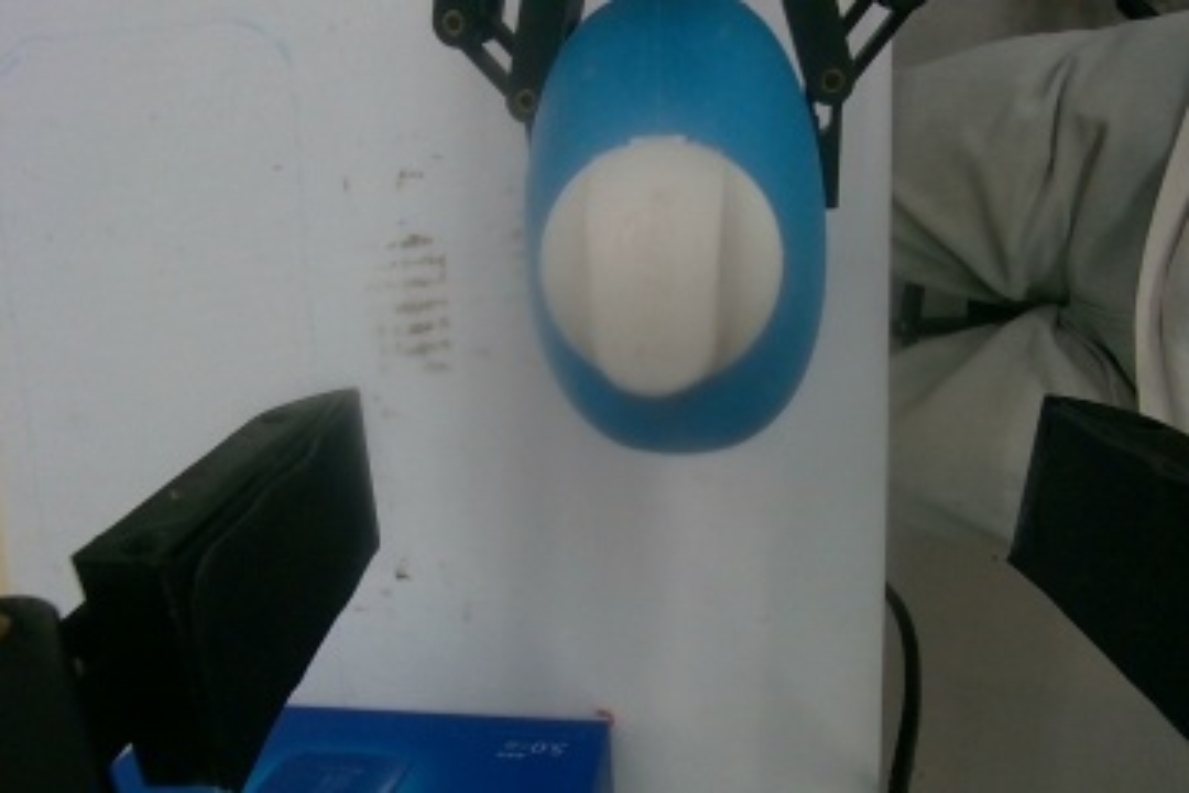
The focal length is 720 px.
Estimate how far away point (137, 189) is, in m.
0.388
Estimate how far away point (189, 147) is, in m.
0.382
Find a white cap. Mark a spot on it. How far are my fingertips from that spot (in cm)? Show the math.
Where the fingertips would meet: pixel (683, 444), depth ≈ 11.4 cm
White cap: pixel (662, 239), depth ≈ 8.5 cm
Forward = object depth − fingertip depth = 8.5 − 11.4 = -2.9 cm
Right of the fingertips ≈ -0.5 cm
Down from the fingertips ≈ -2.6 cm
Straight-line distance = √(forward² + right² + down²) = √((-2.9)² + (-0.5)² + (-2.6)²) = 3.9 cm
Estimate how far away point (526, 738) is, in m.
0.375
